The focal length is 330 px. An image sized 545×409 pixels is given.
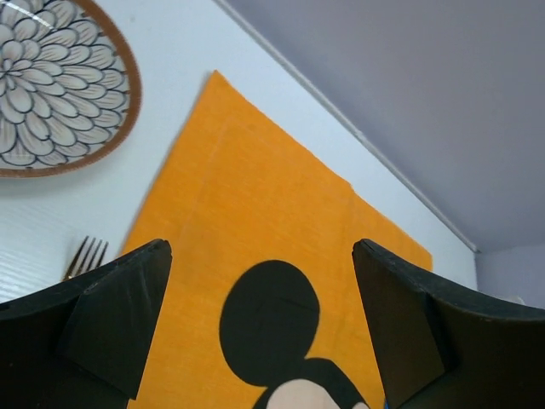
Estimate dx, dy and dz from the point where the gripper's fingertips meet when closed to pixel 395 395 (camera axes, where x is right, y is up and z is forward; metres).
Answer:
(0.044, -0.043, -0.045)

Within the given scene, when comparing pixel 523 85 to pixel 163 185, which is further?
pixel 523 85

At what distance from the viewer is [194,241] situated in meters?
0.351

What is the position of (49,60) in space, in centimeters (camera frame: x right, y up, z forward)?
(-20.9, 13.8, 30.5)

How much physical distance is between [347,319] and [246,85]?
361mm

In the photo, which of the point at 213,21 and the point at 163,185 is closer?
the point at 163,185

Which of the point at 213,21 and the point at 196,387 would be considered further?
the point at 213,21

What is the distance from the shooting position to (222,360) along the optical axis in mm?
338

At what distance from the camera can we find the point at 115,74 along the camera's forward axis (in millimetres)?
326

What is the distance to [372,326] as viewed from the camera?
128mm

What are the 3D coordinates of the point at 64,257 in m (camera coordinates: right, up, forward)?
(-0.174, -0.040, 0.272)

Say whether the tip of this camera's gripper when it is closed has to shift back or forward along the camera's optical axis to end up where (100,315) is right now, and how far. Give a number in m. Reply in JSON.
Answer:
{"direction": "back", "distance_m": 0.057}

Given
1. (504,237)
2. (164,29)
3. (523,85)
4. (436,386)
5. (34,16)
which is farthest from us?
(504,237)

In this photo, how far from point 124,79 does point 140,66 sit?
53mm

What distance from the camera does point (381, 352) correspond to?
0.116m

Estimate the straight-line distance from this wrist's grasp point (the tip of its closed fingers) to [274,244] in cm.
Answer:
27.3

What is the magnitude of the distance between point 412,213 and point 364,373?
1.192 ft

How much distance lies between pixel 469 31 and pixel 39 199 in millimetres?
567

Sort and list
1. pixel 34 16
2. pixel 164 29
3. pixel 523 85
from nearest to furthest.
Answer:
pixel 34 16
pixel 164 29
pixel 523 85

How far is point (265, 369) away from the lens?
36.7cm

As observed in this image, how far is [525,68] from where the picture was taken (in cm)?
49.3

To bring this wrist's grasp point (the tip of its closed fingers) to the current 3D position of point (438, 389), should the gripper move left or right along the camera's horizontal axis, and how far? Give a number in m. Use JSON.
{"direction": "right", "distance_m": 0.044}

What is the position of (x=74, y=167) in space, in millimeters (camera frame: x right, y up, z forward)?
(-163, 34, 268)

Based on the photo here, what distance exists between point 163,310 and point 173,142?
179 millimetres

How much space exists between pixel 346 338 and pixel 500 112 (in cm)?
45.9

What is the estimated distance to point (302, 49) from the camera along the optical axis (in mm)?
552

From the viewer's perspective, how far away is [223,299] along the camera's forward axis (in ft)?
1.169
